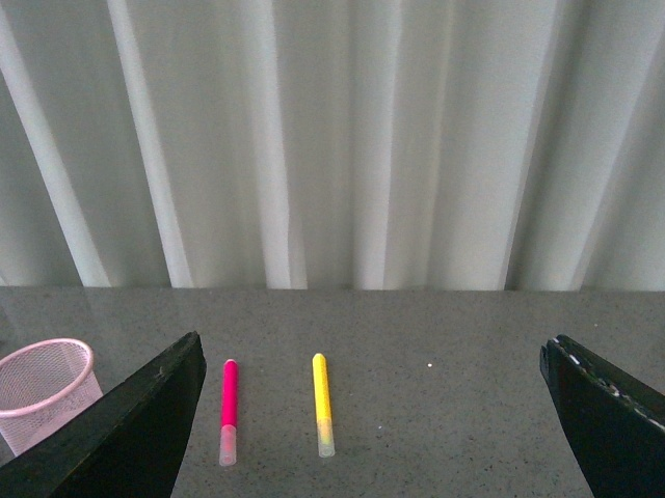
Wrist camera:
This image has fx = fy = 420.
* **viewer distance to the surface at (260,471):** 0.38 meters
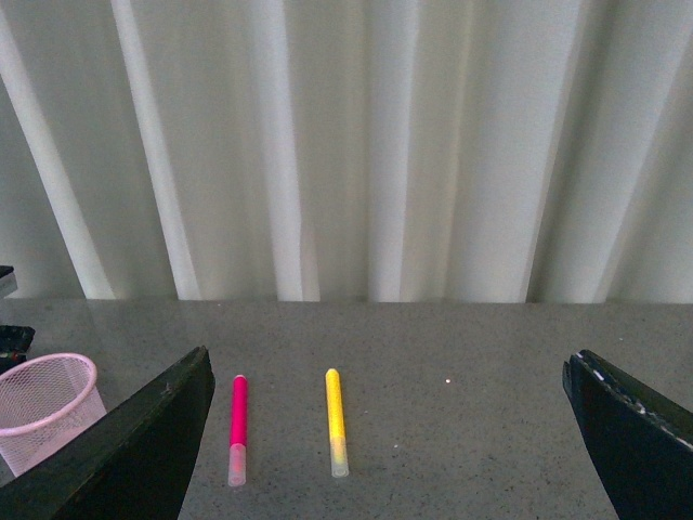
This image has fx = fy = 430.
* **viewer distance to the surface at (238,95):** 0.55 meters
